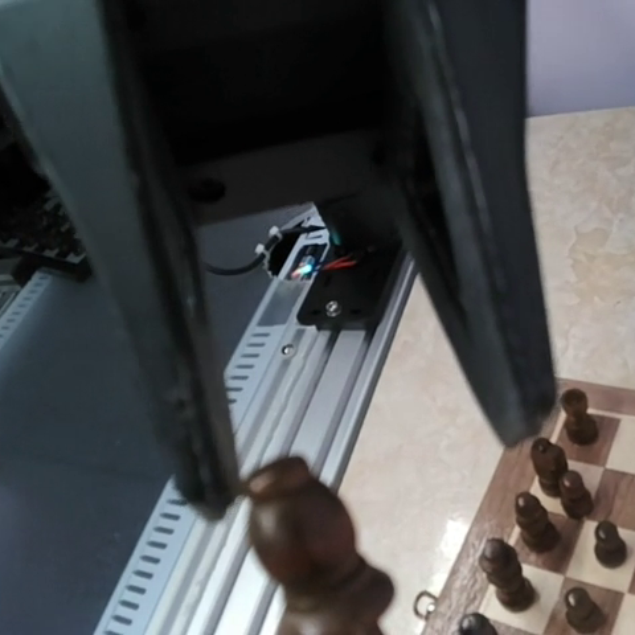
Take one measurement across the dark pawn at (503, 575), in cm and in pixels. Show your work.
Actual size ≈ 1.5 cm
Endpoints: (490, 582), (521, 567)
Size in pixels = sqrt((521 - 490)^2 + (582 - 567)^2) = 34 px
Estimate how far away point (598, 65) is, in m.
0.607
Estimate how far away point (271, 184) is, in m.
0.140
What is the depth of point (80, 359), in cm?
60.8
